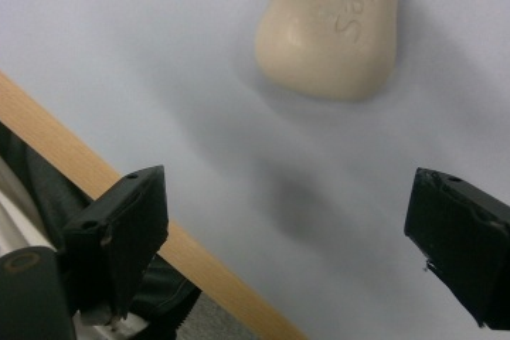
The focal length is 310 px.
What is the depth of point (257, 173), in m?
0.15
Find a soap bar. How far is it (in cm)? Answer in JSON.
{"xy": [326, 38], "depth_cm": 10.2}
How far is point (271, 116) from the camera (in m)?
0.14
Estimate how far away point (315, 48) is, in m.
0.10
